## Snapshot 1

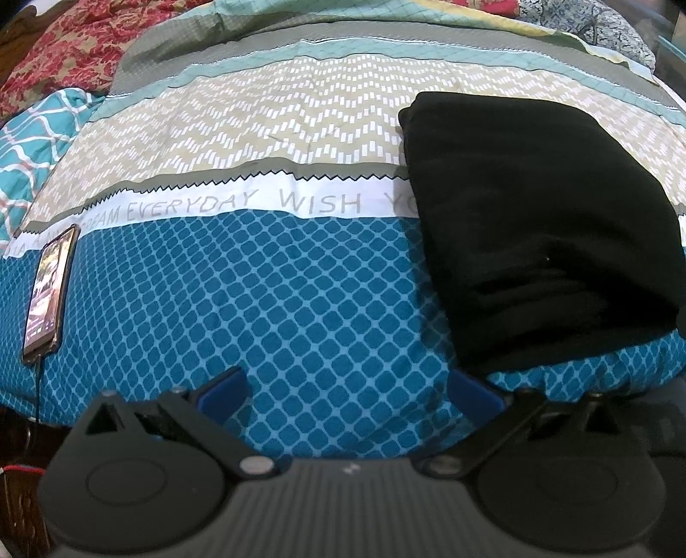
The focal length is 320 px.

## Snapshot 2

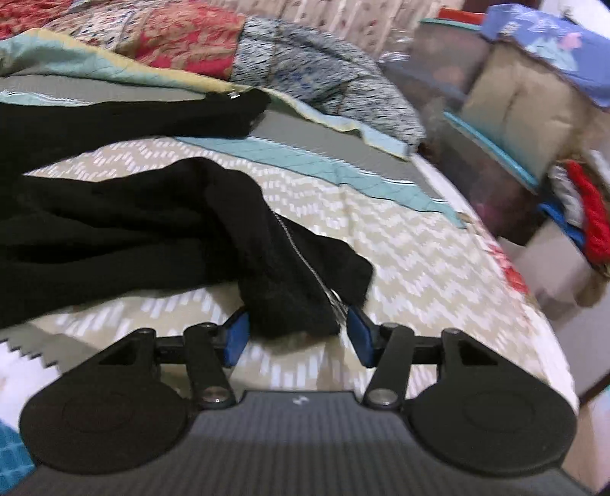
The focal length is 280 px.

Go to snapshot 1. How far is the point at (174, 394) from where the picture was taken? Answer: Approximately 8.8 centimetres.
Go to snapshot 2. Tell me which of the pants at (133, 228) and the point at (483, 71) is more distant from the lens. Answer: That's the point at (483, 71).
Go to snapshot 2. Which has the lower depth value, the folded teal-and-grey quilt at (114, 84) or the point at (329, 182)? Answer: The point at (329, 182) is closer to the camera.
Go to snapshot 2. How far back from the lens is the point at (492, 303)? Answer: About 22.7 centimetres.
